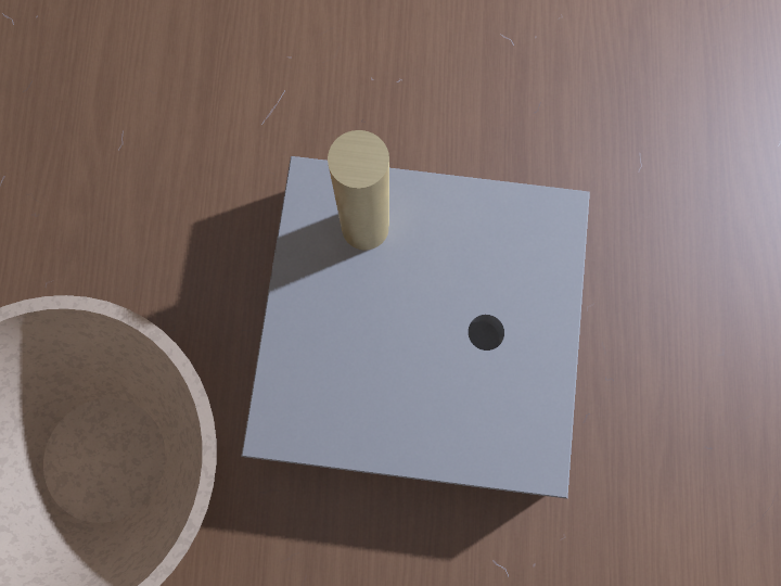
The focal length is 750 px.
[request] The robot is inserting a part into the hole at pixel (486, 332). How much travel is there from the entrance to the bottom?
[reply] 0.6 inches
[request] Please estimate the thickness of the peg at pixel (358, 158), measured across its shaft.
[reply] 0.7 inches
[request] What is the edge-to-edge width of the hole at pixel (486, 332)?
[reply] 0.5 inches
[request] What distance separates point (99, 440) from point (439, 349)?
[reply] 5.6 inches
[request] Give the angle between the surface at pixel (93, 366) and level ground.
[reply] 58°
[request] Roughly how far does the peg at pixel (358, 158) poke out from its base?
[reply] 2.7 inches
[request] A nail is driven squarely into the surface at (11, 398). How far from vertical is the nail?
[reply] 58°
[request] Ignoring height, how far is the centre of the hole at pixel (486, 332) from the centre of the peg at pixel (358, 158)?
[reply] 2.4 inches
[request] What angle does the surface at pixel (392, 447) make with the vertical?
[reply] 90°
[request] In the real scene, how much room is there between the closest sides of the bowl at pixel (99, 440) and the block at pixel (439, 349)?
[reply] 0.4 inches
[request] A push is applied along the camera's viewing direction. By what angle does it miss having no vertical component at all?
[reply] 78°
